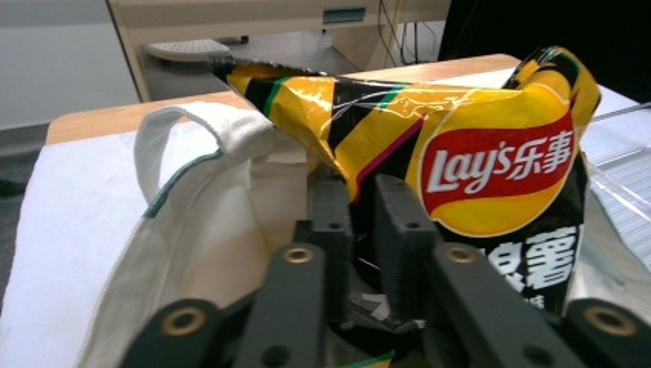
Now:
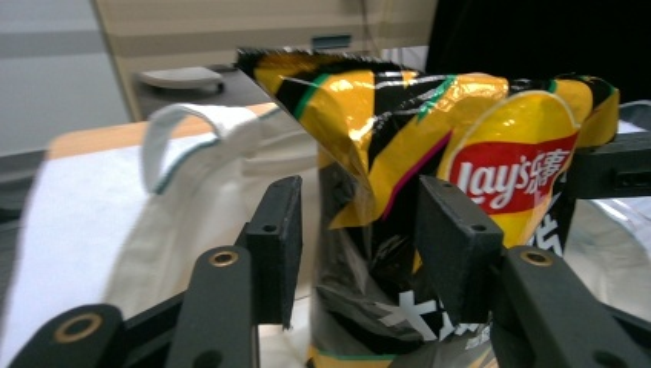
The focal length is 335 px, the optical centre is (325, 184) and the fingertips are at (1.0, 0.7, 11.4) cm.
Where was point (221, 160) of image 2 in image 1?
[225, 167]
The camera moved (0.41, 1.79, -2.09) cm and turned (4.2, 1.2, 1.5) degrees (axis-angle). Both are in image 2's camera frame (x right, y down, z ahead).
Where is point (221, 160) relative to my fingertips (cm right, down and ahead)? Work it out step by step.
Match in image 1: (225, 167)
Lens distortion: small
Without the rotation = (225, 167) rotated by (-4.2, -1.2, -1.5) degrees = (217, 194)
Disparity in y = 194 − 160 = 34 px
Pixels from centre = 194 − 184 = 10 px
Depth = (focal length × move down − pixels from centre × move ahead) ÷ disparity = (335 × 1.79 − 10 × (-2.09)) ÷ 34 = (599.65 − (-20.9)) ÷ 34 = 620.55 ÷ 34 = 18.3 cm
Right of the camera = (x − centre x) × depth ÷ focal length = (221 − 325) × 18.3 ÷ 335 = -5.7 cm
Down from the camera = (y − centre y) × depth ÷ focal length = (160 − 184) × 18.3 ÷ 335 = -1.3 cm
Offset = (right, down, depth) − fingertips = (-5.7, -1.3, 18.3) − (1.0, 0.7, 11.4) = (-6.7, -2.0, 6.9) cm
Between the fingers? no
